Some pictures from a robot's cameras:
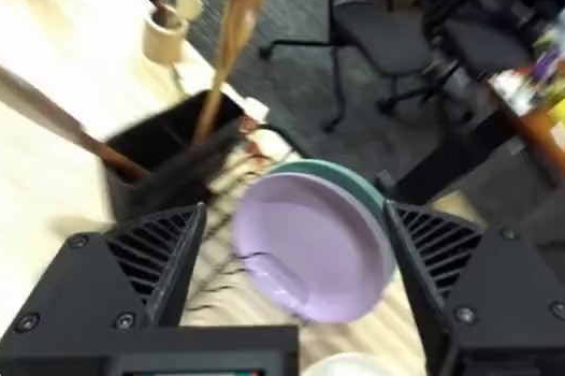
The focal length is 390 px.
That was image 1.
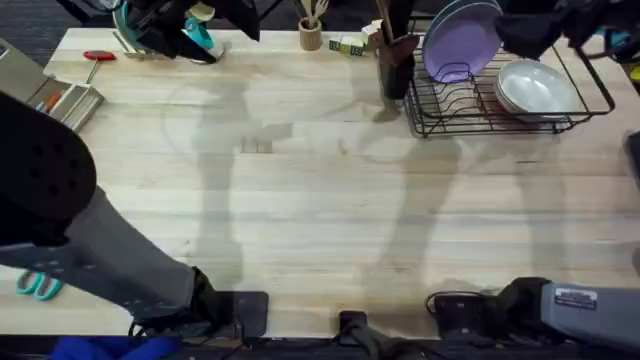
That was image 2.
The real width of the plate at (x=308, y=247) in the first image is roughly 17.5 cm.
